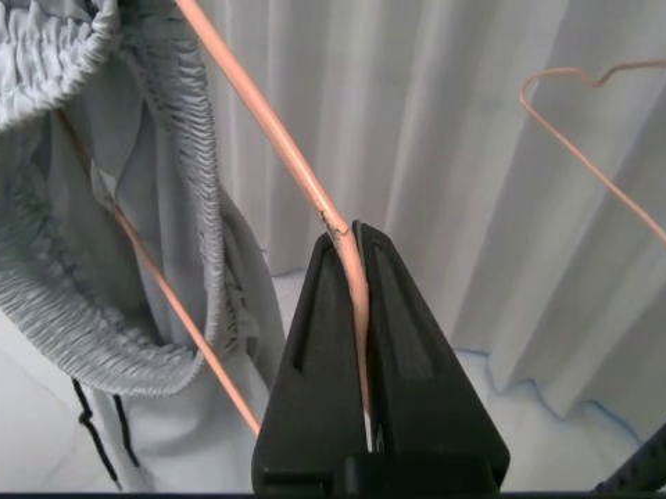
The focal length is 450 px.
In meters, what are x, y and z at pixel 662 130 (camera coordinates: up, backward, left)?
(0.228, -0.879, -0.630)

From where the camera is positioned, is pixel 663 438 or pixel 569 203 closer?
pixel 663 438

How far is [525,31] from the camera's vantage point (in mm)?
927

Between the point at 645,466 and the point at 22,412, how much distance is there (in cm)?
131.4

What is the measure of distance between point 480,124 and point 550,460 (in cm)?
89.2

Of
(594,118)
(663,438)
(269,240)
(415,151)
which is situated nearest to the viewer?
(663,438)

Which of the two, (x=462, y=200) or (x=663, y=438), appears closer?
(x=663, y=438)

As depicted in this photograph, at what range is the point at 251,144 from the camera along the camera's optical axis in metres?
1.424

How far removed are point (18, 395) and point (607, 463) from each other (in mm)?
1580

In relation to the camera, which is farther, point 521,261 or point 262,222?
point 262,222

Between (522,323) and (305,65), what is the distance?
910 millimetres

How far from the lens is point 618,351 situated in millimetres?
1109

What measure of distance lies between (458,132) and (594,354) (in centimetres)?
65.2

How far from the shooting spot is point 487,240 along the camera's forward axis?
118.0 cm

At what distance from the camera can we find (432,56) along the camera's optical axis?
103.2cm

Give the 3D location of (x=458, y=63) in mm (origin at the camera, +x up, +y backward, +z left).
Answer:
(421, -1018, -280)

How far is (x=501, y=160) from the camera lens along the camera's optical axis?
3.527 ft

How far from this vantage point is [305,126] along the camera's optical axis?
1325mm

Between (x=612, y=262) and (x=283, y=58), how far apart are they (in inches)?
37.96

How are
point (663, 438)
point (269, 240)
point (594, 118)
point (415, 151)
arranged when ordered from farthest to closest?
1. point (269, 240)
2. point (415, 151)
3. point (594, 118)
4. point (663, 438)

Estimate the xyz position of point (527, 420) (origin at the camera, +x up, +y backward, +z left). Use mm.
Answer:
(-486, -1288, -549)

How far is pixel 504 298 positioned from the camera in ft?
4.177

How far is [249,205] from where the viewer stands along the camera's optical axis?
62.31 inches
